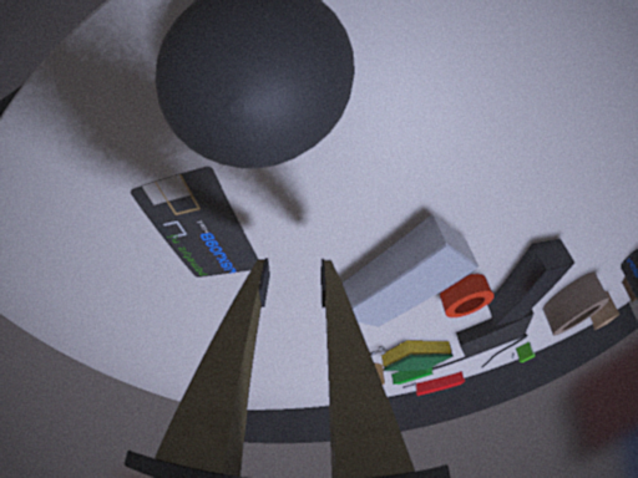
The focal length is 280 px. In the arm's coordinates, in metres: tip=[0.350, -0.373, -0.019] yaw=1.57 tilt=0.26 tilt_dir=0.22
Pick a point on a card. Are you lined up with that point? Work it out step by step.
Card: at (197, 222)
Where the gripper would land: (294, 228)
Gap right in the image ≈ -0.056 m
Gap up in the image ≈ 0.010 m
Image right, in the arm's axes = (cos(yaw), sin(yaw)) = (cos(1.57), sin(1.57)) = (0.001, 1.000)
Image up, in the arm's axes = (-sin(yaw), cos(yaw)) = (-1.000, 0.001)
Move = gap right × image right + gap up × image up = -0.056 × (0.001, 1.000) + 0.010 × (-1.000, 0.001) = (-0.010, -0.056) m
New position = tip + move = (0.350, -0.373) + (-0.010, -0.056) = (0.340, -0.429) m
Distance to move = √((-0.010)² + (-0.056)²) = 0.057 m
Lined up (within 0.02 m)? 0.057 ≥ 0.02, so no
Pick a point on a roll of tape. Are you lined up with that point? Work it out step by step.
Roll of tape: at (464, 293)
Where the gripper would land: (294, 228)
Gap right in the image ≈ 0.138 m
Gap up in the image ≈ -0.070 m
Image right, in the arm's axes = (cos(yaw), sin(yaw)) = (cos(1.57), sin(1.57)) = (0.001, 1.000)
Image up, in the arm's axes = (-sin(yaw), cos(yaw)) = (-1.000, 0.001)
Move = gap right × image right + gap up × image up = 0.138 × (0.001, 1.000) + (-0.070) × (-1.000, 0.001) = (0.070, 0.138) m
New position = tip + move = (0.350, -0.373) + (0.070, 0.138) = (0.420, -0.235) m
Distance to move = √(0.070² + 0.138²) = 0.155 m
Lined up (within 0.02 m)? 0.155 ≥ 0.02, so no
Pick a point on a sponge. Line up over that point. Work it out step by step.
Sponge: at (416, 355)
Where the gripper would land: (294, 228)
Gap right in the image ≈ 0.140 m
Gap up in the image ≈ -0.214 m
Image right, in the arm's axes = (cos(yaw), sin(yaw)) = (cos(1.57), sin(1.57)) = (0.001, 1.000)
Image up, in the arm's axes = (-sin(yaw), cos(yaw)) = (-1.000, 0.001)
Move = gap right × image right + gap up × image up = 0.140 × (0.001, 1.000) + (-0.214) × (-1.000, 0.001) = (0.214, 0.140) m
New position = tip + move = (0.350, -0.373) + (0.214, 0.140) = (0.564, -0.233) m
Distance to move = √(0.214² + 0.140²) = 0.256 m
Lined up already (within 0.02 m)? 0.256 ≥ 0.02, so no
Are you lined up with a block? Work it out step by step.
Block: at (409, 273)
Where the gripper would land: (294, 228)
Gap right in the image ≈ 0.066 m
Gap up in the image ≈ -0.015 m
Image right, in the arm's axes = (cos(yaw), sin(yaw)) = (cos(1.57), sin(1.57)) = (0.001, 1.000)
Image up, in the arm's axes = (-sin(yaw), cos(yaw)) = (-1.000, 0.001)
Move = gap right × image right + gap up × image up = 0.066 × (0.001, 1.000) + (-0.015) × (-1.000, 0.001) = (0.015, 0.066) m
New position = tip + move = (0.350, -0.373) + (0.015, 0.066) = (0.365, -0.307) m
Distance to move = √(0.015² + 0.066²) = 0.068 m
Lined up (within 0.02 m)? 0.068 ≥ 0.02, so no
